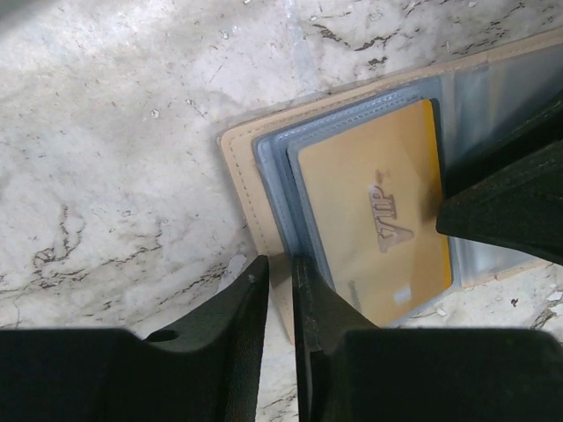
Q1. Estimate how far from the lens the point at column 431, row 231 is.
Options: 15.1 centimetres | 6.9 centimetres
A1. 15.1 centimetres

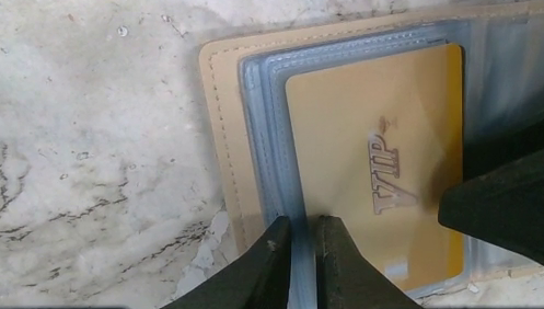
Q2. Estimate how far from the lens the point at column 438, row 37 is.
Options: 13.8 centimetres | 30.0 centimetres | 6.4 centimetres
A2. 13.8 centimetres

